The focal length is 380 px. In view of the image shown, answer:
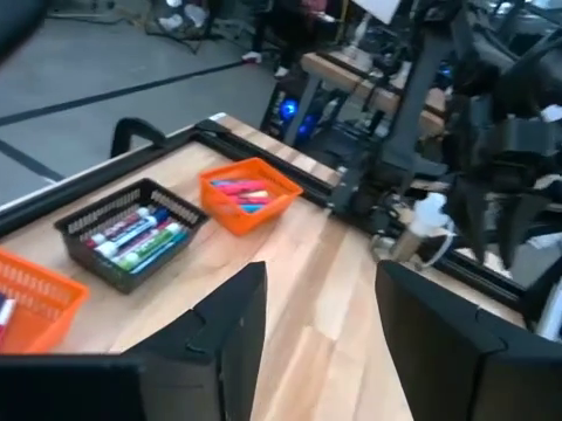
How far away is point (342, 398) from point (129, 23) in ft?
15.78

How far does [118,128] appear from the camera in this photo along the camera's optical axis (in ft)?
2.26

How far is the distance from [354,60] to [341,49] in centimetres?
17.3

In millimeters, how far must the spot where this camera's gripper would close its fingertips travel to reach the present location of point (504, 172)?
343

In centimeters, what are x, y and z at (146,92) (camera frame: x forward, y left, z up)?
(304.2, 106.5, 93.6)

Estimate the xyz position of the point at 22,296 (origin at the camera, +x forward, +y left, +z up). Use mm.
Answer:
(375, 254, -85)

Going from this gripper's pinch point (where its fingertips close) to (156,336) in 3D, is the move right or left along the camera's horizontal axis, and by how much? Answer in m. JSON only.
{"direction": "left", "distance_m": 0.034}

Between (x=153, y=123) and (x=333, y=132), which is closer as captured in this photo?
(x=153, y=123)

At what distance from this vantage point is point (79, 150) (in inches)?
83.84

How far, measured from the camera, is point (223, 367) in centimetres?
6.1

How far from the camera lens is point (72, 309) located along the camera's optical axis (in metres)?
0.34

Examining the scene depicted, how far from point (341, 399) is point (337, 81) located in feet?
5.66

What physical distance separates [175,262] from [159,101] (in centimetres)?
277.3

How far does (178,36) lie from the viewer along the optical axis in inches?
171.44

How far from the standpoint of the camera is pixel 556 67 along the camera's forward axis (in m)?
0.35

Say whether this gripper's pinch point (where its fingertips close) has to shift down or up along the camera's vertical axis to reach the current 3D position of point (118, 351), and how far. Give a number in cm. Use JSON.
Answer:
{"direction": "down", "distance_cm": 12.3}

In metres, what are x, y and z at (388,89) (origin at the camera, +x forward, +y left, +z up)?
(1.843, -0.524, 0.592)

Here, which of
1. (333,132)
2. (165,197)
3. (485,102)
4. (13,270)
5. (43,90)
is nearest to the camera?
(13,270)

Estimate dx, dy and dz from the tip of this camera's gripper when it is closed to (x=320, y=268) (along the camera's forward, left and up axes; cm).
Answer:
(49.4, -5.0, -7.2)

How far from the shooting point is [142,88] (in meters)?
3.09

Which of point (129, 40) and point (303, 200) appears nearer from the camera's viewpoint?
point (303, 200)

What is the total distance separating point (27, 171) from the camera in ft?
6.10

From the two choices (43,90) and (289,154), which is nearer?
(289,154)

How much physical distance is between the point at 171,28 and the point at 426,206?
14.527ft

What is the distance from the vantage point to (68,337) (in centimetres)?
37.8

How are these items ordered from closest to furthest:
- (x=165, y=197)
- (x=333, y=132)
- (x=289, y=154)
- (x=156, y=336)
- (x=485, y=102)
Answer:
(x=156, y=336), (x=485, y=102), (x=165, y=197), (x=289, y=154), (x=333, y=132)

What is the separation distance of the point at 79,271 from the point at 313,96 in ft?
5.82
